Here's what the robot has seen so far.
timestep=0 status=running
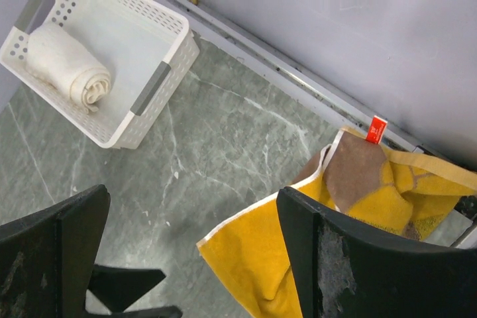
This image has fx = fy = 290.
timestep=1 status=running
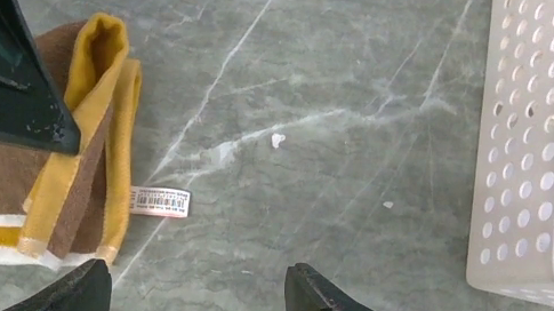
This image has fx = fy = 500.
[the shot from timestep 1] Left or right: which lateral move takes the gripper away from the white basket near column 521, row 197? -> left
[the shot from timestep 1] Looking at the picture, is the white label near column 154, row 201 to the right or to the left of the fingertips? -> left
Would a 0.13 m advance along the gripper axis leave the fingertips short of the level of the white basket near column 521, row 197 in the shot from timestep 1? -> No.
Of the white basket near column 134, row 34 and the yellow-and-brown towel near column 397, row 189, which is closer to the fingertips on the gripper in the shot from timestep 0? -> yellow-and-brown towel
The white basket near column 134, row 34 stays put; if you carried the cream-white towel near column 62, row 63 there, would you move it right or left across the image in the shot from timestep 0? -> right
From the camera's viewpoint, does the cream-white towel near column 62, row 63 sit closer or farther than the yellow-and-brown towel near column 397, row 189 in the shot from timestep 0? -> farther
